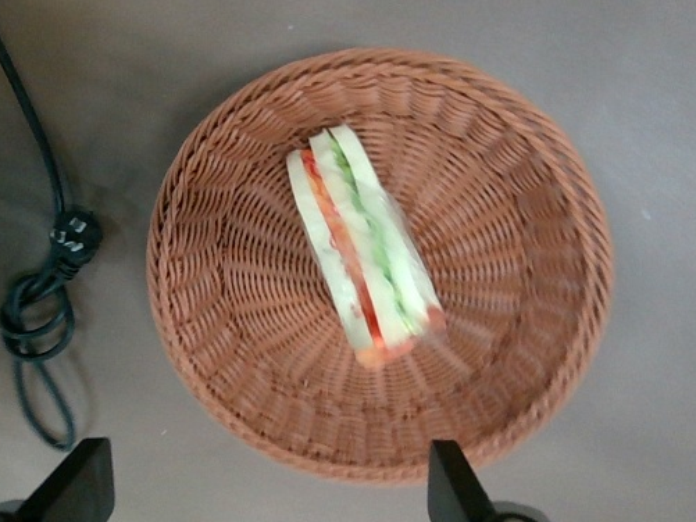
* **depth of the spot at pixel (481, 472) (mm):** 440
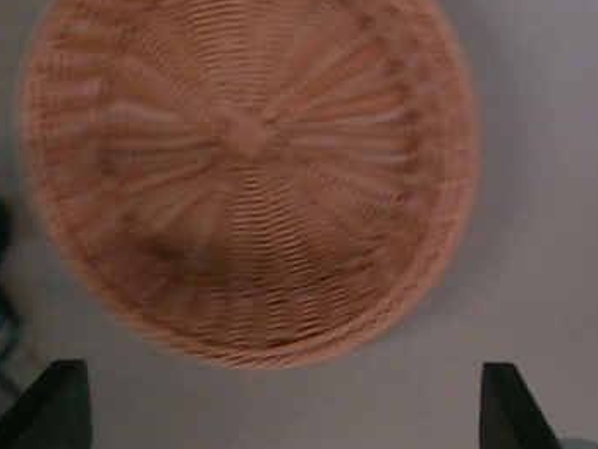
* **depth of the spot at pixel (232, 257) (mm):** 482
